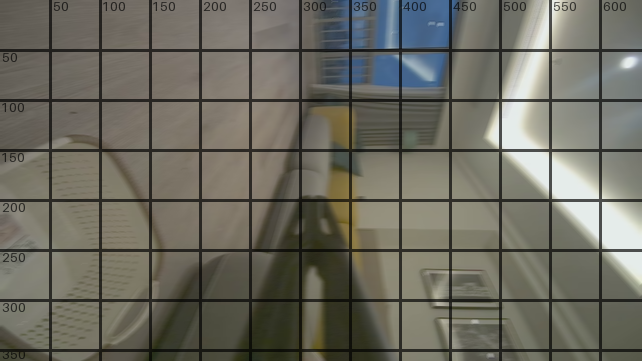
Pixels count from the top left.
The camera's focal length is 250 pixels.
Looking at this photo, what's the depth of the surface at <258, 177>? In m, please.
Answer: I'd estimate 1.51 m.
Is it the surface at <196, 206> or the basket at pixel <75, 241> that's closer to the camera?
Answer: Looks like the basket at pixel <75, 241>.
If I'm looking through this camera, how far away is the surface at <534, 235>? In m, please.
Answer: Roughly 2.43 m from the viewpoint.
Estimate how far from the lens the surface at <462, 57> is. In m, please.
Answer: It's roughly 3.26 m from the lens.
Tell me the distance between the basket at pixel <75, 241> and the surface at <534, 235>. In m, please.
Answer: Somewhere around 3.36 m.
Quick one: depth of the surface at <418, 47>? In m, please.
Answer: Estimated at 3.66 m.
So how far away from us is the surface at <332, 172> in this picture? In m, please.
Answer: The surface at <332, 172> sits about 2.99 m away.
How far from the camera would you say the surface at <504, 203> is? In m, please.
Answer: The camera is 2.85 m from the surface at <504, 203>.
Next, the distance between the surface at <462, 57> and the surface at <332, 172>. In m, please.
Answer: Around 2.39 m.
